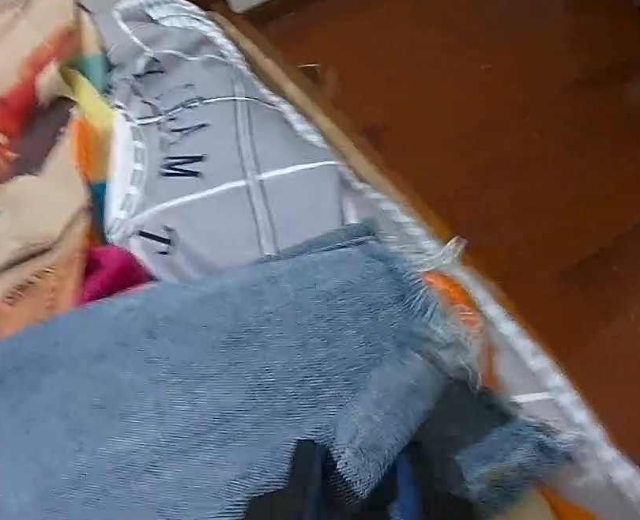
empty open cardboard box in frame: nope
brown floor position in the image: (x=609, y=172)
